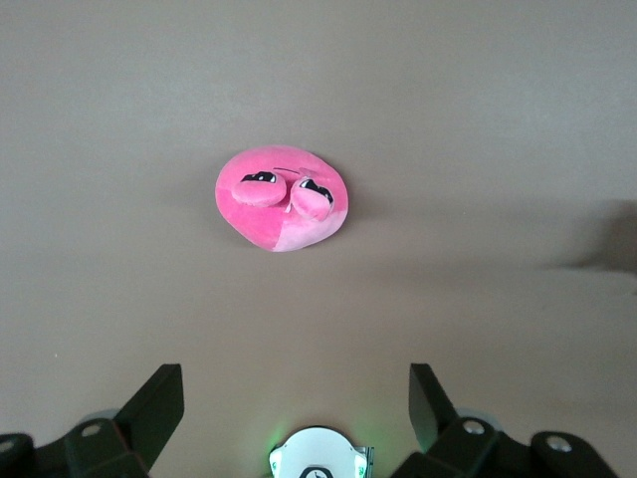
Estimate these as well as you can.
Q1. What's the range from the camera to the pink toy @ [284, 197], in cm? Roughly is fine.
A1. approximately 44 cm

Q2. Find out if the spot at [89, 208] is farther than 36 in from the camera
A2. no

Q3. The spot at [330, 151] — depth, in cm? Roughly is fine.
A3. approximately 60 cm

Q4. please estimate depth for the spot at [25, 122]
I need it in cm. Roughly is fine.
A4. approximately 61 cm

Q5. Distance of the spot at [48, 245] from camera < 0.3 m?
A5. no

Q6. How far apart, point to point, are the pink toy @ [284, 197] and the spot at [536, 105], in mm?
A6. approximately 411 mm

